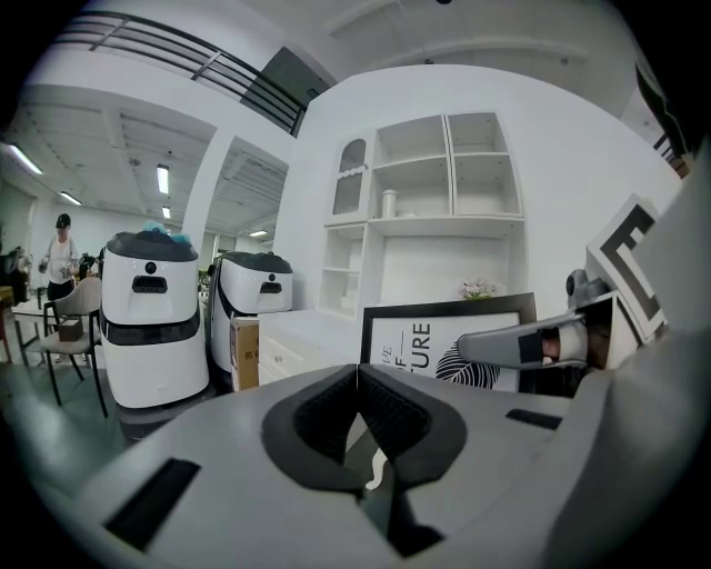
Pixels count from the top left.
distance to point (380, 278) minus distance to point (337, 331):
382 millimetres.
closer to viewer point (341, 363) vs point (338, 251):
Point (341, 363).
point (413, 187) minus point (392, 221) depth:
145 millimetres.
measured depth of point (312, 201):
1465 millimetres.
